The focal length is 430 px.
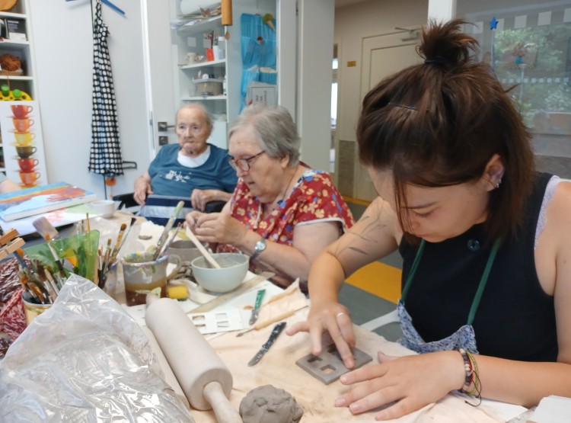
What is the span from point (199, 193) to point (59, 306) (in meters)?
1.69

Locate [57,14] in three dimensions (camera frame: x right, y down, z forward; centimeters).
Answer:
(-177, -152, 333)

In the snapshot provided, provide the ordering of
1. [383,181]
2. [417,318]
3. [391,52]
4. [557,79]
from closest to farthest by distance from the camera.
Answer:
[383,181] → [417,318] → [557,79] → [391,52]

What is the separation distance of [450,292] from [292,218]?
699 mm

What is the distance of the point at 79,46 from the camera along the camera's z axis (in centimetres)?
347

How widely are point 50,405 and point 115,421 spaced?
81 millimetres

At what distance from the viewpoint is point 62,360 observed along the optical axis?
0.58m

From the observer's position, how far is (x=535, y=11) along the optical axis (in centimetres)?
214

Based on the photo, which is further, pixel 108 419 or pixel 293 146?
pixel 293 146

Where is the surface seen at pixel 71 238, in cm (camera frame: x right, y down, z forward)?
(-47, 6, 93)

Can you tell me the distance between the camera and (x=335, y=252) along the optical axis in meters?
1.20

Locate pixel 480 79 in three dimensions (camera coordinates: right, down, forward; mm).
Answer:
(335, -227, 740)

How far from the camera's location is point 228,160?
272 cm

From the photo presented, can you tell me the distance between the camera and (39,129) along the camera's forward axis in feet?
11.0

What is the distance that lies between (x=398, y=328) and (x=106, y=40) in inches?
125

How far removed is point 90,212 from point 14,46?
2.38 metres

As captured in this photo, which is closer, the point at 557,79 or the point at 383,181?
the point at 383,181

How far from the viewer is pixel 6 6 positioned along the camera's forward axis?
9.99 ft

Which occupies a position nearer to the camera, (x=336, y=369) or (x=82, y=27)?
(x=336, y=369)

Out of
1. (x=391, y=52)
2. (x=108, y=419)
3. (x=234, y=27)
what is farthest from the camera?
(x=391, y=52)

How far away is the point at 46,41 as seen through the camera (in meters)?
3.32

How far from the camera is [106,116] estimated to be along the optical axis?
3.60 m

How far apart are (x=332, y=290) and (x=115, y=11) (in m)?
3.49
